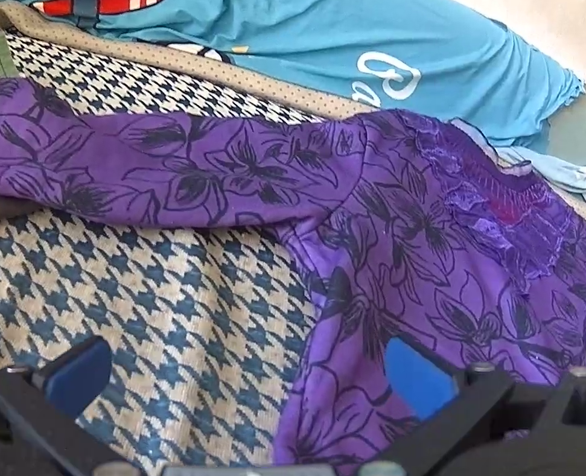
Compare the depth of the spot at pixel (17, 189) and the spot at pixel (384, 225); which is closer to the camera?
Answer: spot at pixel (17, 189)
Can you tell how far the spot at pixel (10, 422) is from the camera? Answer in millimetres. Number only.
Answer: 71
the depth at the spot at pixel (306, 160)? Answer in millimetres. Number only.
Answer: 370
Say which is more distant from the camera: the spot at pixel (113, 430) or the spot at pixel (195, 131).
Answer: spot at pixel (195, 131)
In three-dimensional space, how far apart are the spot at pixel (306, 160) and the spot at pixel (457, 337)? Answer in millimetres. Number only.
Answer: 186
